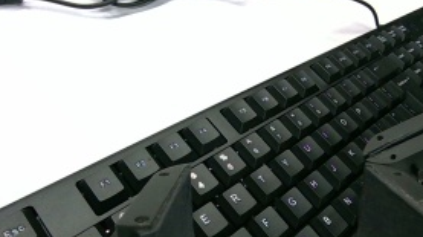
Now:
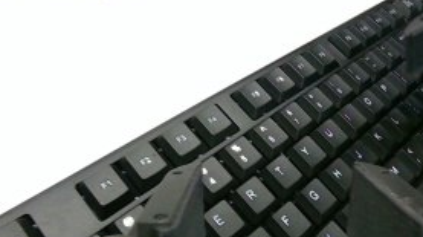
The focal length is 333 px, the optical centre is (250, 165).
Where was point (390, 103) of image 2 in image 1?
[363, 124]
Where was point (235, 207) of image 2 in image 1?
[221, 208]
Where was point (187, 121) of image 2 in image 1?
[179, 131]
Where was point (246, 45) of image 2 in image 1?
[236, 68]
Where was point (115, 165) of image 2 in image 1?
[113, 167]
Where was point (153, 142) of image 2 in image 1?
[148, 148]
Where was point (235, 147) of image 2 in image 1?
[223, 156]
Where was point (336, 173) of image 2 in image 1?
[313, 183]
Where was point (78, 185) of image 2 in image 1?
[79, 183]
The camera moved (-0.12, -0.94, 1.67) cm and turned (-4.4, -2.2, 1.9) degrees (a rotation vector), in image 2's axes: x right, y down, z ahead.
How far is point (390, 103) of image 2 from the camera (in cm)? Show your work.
Same point in image 1: (363, 124)
Lens distortion: small
With the camera's turn undone = (363, 124) rotated by (4.4, 2.2, -1.9) degrees = (377, 93)
Parallax in x = 377 − 390 = -13 px
Pixels from centre = 377 − 250 = 127 px
Depth = (focal length × move right − pixels from centre × move ahead) ÷ parallax = (333 × (-0.12) − 127 × 1.67) ÷ (-13) = (-39.96 − 212.09) ÷ (-13) = -252.05 ÷ (-13) = 19.4 cm
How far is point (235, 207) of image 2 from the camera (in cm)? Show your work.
Same point in image 1: (221, 208)
Lens distortion: small
With the camera's turn undone = (221, 208) rotated by (4.4, 2.2, -1.9) degrees = (235, 183)
Parallax in y = 183 − 207 = -24 px
Pixels from centre = 183 − 165 = 18 px
Depth = (focal length × move down − pixels from centre × move ahead) ÷ parallax = (333 × (-0.94) − 18 × 1.67) ÷ (-24) = (-313.02 − 30.06) ÷ (-24) = -343.08 ÷ (-24) = 14.3 cm
